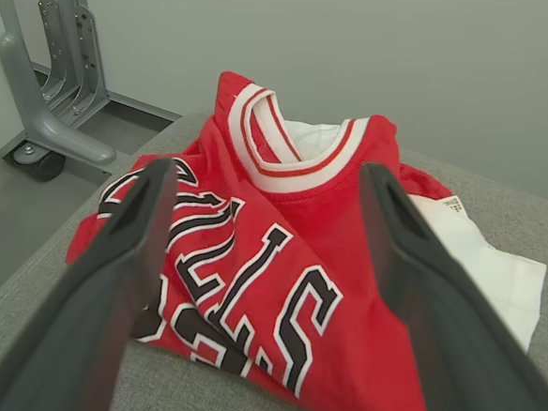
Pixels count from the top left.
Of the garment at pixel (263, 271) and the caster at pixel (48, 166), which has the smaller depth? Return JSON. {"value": "garment"}
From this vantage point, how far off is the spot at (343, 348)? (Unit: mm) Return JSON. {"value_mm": 178}
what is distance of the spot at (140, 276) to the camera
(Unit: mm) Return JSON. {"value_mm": 86}
